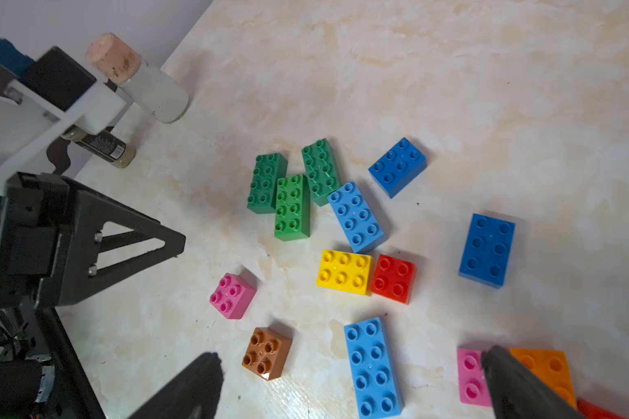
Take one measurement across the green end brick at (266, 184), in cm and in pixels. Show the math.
Real size ≈ 6.9 cm
Edge pixels: (260, 213), (273, 153)
Apparent size = √((273 - 260)² + (213 - 153)²) = 61 px
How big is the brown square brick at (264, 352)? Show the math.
Real size ≈ 3.7 cm
Edge pixels: (247, 347), (285, 360)
Apparent size = √((285 - 247)² + (360 - 347)²) = 40 px
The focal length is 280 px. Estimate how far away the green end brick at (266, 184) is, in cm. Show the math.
Distance from the camera = focal length × real size / apparent size = 280 × 6.9 / 61 = 31.7 cm
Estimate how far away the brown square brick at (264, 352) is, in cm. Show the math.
Distance from the camera = focal length × real size / apparent size = 280 × 3.7 / 40 = 25.9 cm
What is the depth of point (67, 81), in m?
0.184
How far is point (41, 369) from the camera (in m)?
0.327
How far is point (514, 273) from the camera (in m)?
0.226
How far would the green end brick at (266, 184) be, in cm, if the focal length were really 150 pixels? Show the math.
Distance from the camera = focal length × real size / apparent size = 150 × 6.9 / 61 = 17.0 cm
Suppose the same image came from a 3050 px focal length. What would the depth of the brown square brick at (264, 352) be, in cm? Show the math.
Distance from the camera = focal length × real size / apparent size = 3050 × 3.7 / 40 = 282.1 cm
